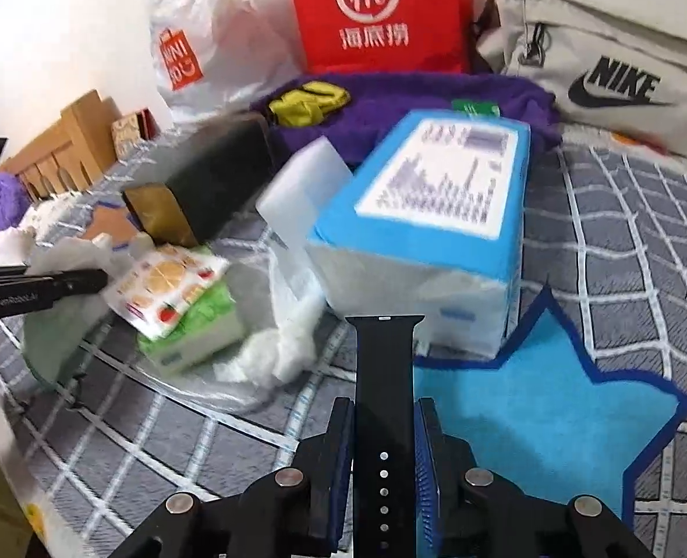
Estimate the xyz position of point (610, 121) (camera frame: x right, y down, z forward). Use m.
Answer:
(0.310, -0.204, 0.314)

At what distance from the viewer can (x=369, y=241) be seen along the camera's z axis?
0.146 metres

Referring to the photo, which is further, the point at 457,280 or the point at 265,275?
the point at 265,275

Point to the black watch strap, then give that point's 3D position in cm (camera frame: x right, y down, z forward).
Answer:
(384, 434), at (1.2, 4.9, 10.5)

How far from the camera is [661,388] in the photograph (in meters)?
0.109

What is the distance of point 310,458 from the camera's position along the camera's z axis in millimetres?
82

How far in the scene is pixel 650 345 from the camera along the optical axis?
0.126m

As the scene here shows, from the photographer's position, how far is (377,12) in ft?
1.220

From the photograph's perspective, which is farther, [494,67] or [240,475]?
[494,67]

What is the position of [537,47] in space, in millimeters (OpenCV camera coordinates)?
(219, -290, 320)

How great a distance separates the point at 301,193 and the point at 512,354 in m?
0.137

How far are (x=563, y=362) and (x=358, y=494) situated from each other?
0.380 feet

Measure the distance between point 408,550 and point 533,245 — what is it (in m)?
0.190

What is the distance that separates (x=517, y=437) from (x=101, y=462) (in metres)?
0.219

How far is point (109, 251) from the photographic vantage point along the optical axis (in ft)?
0.840

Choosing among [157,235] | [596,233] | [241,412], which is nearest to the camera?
[241,412]

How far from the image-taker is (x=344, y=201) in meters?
0.169

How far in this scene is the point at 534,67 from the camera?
332 mm
